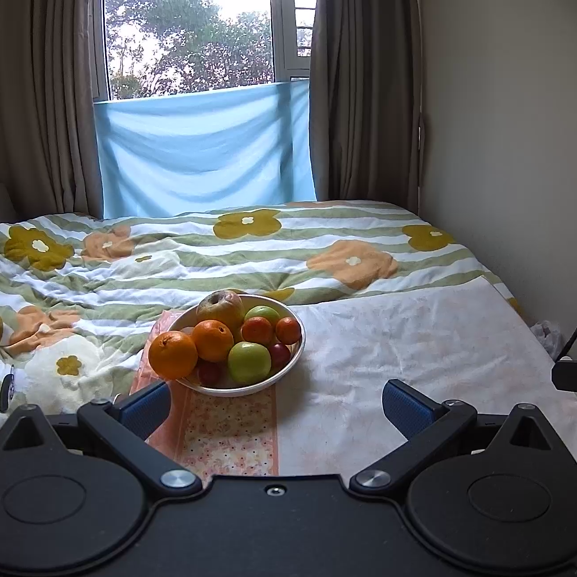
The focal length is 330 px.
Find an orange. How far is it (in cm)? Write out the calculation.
Location: (172, 357)
Endpoints: (167, 331), (177, 378)
Span in pixels = √((177 - 167)² + (378 - 331)²) = 48 px
Physical span ≈ 5.6 cm
Distance from the camera = focal length · physical span / span in pixels = 330 · 5.6 / 48 = 38.5 cm
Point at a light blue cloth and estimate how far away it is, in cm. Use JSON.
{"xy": [234, 147], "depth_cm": 152.5}
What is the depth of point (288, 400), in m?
0.398
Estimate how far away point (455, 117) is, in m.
1.086
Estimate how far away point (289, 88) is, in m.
1.389
